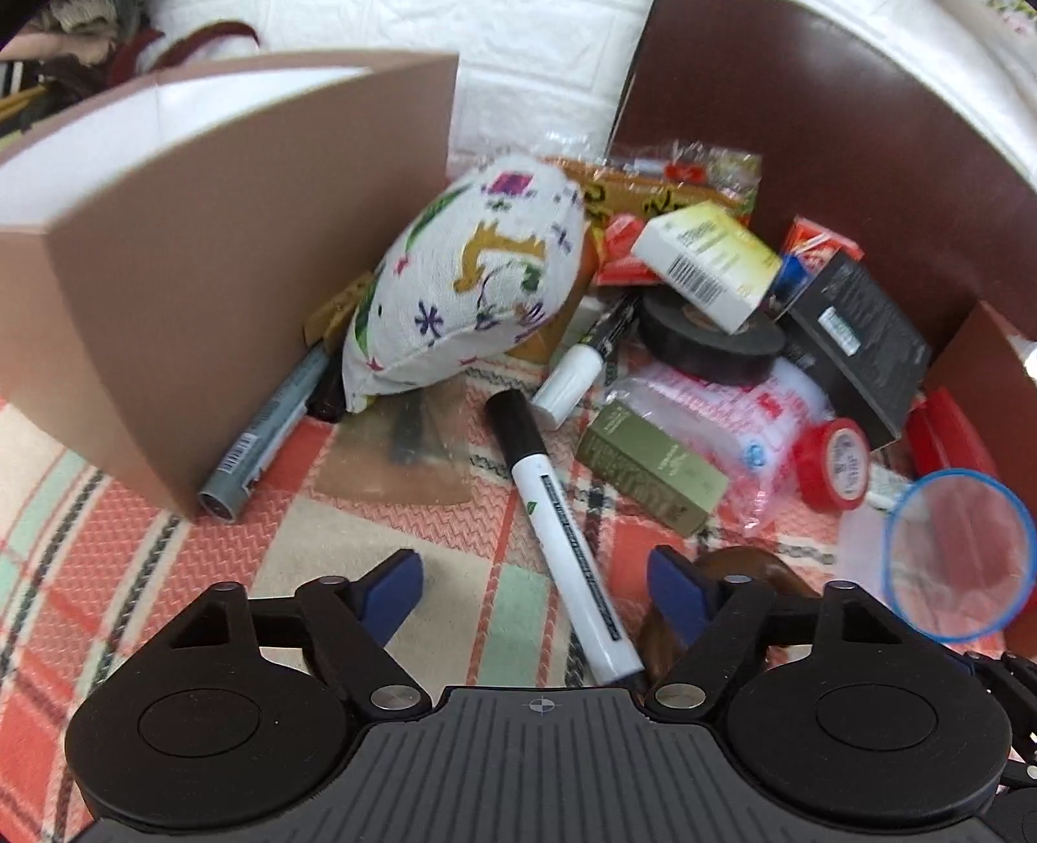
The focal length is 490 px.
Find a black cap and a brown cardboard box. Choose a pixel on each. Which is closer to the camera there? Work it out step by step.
Black cap: at (516, 428), depth ~ 19.5 cm
Brown cardboard box: at (195, 260), depth ~ 10.6 cm
Depths: 10.6 < 19.5
Answer: brown cardboard box
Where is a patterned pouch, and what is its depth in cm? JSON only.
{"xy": [467, 279], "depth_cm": 12.6}
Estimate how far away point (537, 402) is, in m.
0.207
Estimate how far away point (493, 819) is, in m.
0.038
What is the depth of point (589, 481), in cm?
20.0
